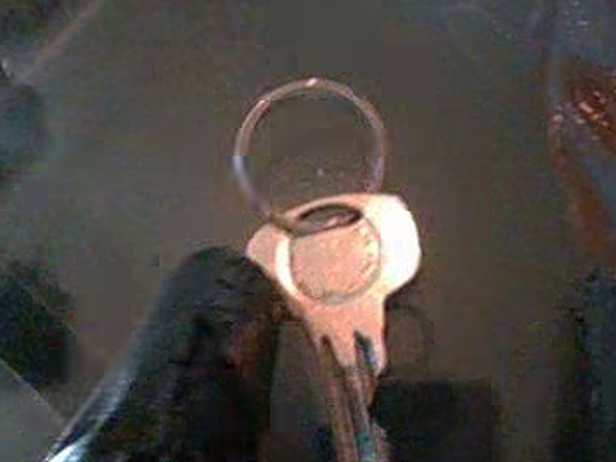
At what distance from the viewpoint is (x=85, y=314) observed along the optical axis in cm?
12.7

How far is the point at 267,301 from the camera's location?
0.090 meters

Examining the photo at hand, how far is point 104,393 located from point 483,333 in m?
0.069

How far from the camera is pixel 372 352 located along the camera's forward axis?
100 mm

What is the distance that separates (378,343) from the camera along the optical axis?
0.100m

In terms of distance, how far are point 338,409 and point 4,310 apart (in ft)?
0.211

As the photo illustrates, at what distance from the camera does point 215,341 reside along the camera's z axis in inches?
3.05

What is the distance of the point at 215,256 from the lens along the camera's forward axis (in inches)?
3.67

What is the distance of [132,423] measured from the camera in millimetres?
65

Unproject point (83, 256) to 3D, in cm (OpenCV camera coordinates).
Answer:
(-4.0, 0.5, 13.1)

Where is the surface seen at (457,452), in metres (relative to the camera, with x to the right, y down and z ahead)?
(0.024, 0.036, 0.111)

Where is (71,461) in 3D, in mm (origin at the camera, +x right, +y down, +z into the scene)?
(-20, 20, 63)

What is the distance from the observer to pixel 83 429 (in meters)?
0.066

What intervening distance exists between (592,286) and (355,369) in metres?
0.036

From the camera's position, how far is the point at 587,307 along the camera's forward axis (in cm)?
8.9

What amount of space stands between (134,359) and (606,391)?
5.5cm
